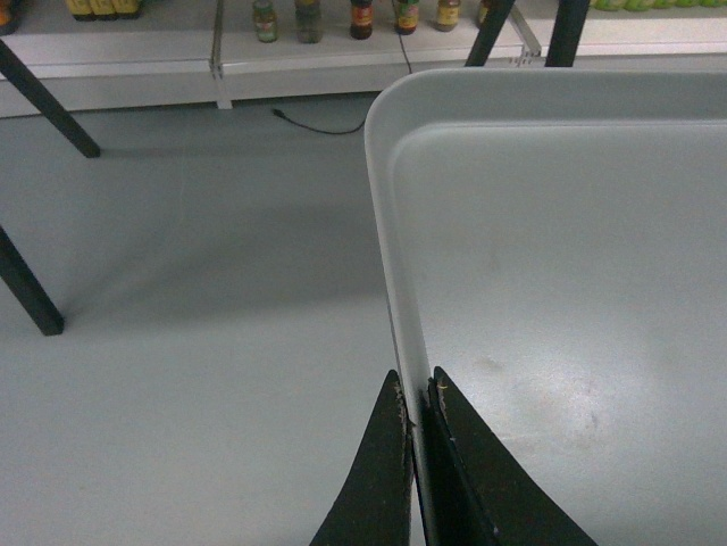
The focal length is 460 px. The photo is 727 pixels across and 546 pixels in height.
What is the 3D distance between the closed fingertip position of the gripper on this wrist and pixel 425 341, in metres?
0.014

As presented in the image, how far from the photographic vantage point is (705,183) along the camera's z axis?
147 millimetres

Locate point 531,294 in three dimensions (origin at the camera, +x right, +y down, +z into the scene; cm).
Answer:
(4.2, 0.3, 11.8)

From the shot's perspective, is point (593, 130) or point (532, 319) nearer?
point (532, 319)

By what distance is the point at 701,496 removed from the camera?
0.096 m

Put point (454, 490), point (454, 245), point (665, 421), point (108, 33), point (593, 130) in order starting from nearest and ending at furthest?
point (454, 490) < point (665, 421) < point (454, 245) < point (593, 130) < point (108, 33)

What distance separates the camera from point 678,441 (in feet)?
0.330

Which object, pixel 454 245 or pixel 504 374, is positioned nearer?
pixel 504 374

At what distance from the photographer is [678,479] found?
3.81 inches

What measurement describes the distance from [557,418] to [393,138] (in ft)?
0.310

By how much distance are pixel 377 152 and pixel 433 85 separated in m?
0.030

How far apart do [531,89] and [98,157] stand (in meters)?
1.408

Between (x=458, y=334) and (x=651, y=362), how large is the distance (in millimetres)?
48

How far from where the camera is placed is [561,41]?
786 mm

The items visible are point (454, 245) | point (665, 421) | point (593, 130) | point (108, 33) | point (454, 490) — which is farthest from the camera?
point (108, 33)

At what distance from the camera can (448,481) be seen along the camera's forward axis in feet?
0.262

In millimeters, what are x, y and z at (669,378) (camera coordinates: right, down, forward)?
(72, 24, 108)

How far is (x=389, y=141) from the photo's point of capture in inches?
5.68

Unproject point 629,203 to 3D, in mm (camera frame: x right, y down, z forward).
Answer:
(80, -24, 139)

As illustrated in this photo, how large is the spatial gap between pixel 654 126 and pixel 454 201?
0.278 feet

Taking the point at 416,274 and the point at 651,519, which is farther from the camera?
the point at 416,274

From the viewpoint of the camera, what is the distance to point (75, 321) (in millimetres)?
991

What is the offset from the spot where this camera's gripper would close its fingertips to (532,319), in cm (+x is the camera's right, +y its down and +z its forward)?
(3.2, -1.3, 1.4)

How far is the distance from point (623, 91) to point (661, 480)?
4.84 inches

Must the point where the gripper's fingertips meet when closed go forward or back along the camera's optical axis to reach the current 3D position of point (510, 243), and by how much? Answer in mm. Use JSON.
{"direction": "forward", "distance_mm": 27}

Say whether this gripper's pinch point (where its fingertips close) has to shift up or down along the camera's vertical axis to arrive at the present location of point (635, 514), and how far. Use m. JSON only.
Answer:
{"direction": "down", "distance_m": 0.025}

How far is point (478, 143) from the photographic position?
149mm
